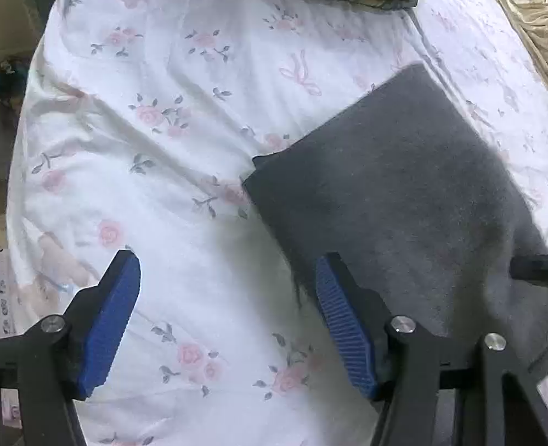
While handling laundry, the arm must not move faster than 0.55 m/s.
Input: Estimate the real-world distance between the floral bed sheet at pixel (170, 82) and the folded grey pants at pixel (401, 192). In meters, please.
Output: 0.216
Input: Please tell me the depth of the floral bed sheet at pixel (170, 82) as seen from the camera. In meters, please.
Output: 0.272
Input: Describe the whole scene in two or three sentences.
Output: A dark grey piece of folded cloth lies on a white sheet printed with pink flowers and bluish leaves. Two black gripper fingers with blue pads reach in from the bottom of the view, with the right one by the cloth. Parts of other items show at the top edge and corners, but they are too cut off to identify.
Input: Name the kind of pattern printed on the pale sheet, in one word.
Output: Floral
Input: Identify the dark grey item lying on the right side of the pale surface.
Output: It is a piece of soft grey fabric that looks like a folded garment.
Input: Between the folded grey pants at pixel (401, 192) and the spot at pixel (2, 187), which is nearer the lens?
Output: folded grey pants at pixel (401, 192)
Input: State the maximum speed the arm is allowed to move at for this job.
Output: The arm may move at no more than 0.55 m/s.
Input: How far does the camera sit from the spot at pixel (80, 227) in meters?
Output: 0.209
